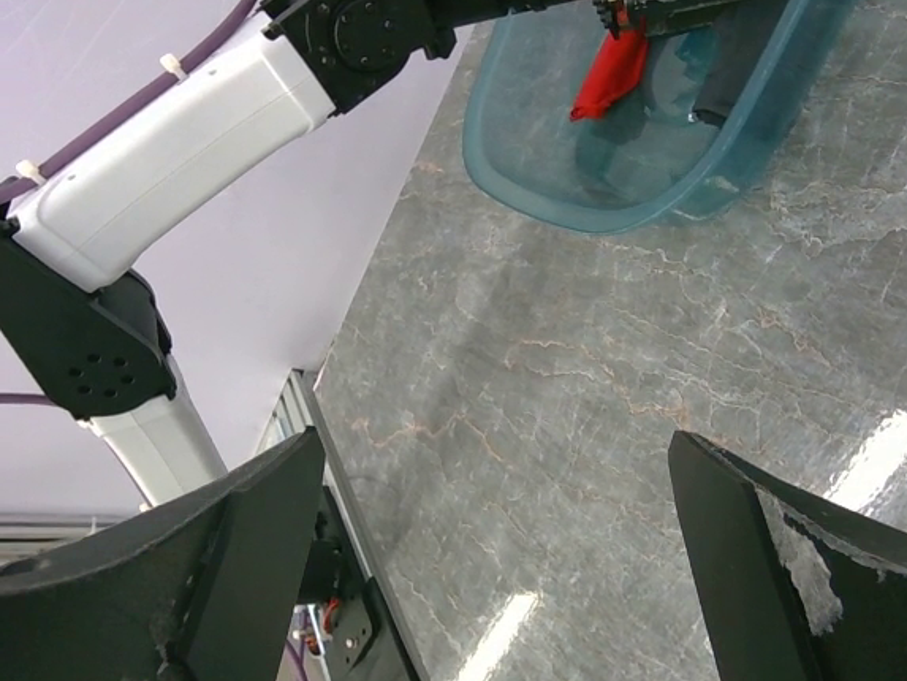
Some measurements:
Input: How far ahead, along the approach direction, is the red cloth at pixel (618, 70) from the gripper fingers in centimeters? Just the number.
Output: 34.6
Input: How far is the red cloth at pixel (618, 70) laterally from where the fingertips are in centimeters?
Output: right by 8.3
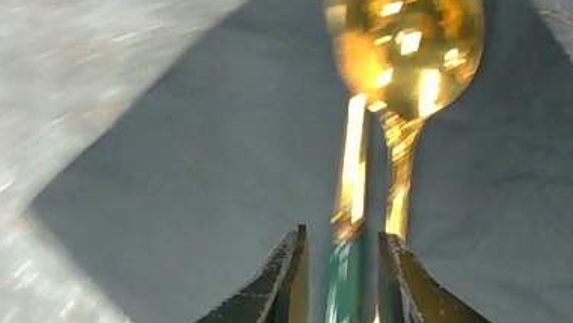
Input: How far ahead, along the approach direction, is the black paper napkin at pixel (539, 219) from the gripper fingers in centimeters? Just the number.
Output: 1.3
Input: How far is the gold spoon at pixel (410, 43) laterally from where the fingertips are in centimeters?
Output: right by 1.6
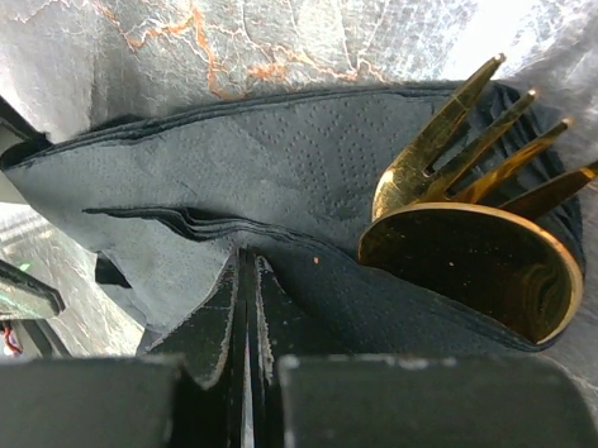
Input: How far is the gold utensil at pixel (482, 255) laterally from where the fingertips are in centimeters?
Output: right by 4.2
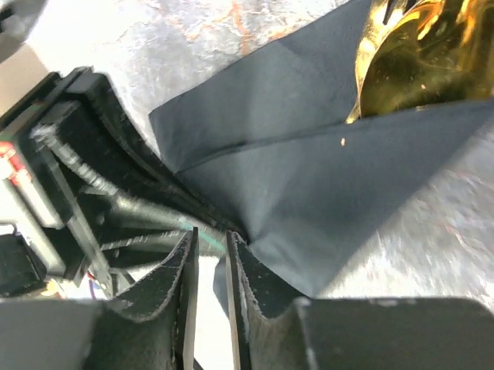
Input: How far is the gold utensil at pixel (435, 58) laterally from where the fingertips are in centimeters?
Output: right by 6.6
